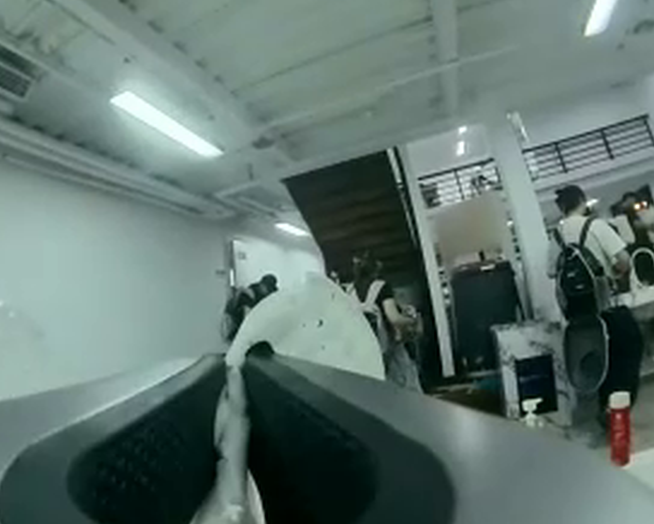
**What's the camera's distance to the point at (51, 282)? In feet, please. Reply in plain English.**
The picture puts the point at (51, 282) at a depth of 8.3 feet.

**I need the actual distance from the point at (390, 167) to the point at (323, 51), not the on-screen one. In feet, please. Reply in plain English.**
The estimated distance from the point at (323, 51) to the point at (390, 167) is 6.7 feet.

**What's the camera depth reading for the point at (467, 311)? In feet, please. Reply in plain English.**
The estimated depth of the point at (467, 311) from the camera is 11.6 feet.

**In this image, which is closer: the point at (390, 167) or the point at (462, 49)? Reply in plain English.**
When the point at (390, 167) and the point at (462, 49) are compared by distance to the camera, the closer is the point at (462, 49).

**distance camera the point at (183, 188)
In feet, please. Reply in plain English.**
From the lens, the point at (183, 188) is about 12.9 feet away.

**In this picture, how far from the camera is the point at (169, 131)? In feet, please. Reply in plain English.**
The z-distance from the camera to the point at (169, 131) is 7.6 feet.

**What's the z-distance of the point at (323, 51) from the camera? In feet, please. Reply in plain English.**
The point at (323, 51) sits 7.6 feet from the camera.

